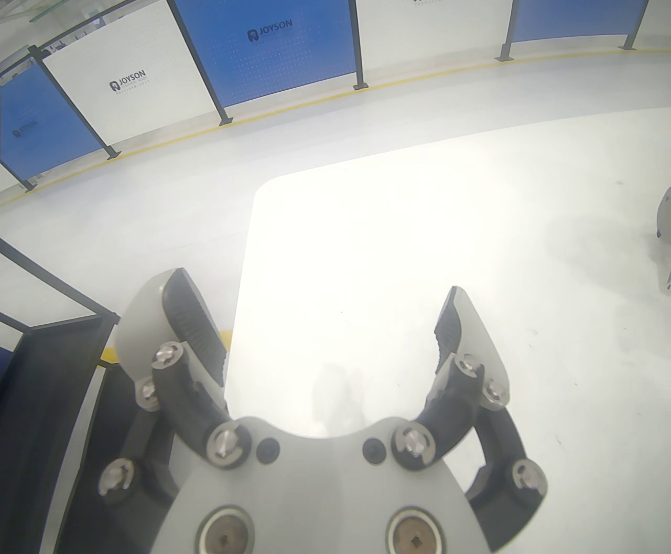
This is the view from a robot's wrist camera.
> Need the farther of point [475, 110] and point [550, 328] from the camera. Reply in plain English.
Point [475, 110], by depth.
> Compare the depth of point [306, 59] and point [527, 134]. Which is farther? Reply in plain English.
The more distant is point [306, 59].
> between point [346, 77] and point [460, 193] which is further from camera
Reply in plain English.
Point [346, 77] is more distant.
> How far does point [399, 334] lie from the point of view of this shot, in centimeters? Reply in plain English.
Point [399, 334] sits about 25.6 centimetres away.
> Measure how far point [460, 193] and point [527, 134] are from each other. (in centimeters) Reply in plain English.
Roughly 19.7 centimetres.
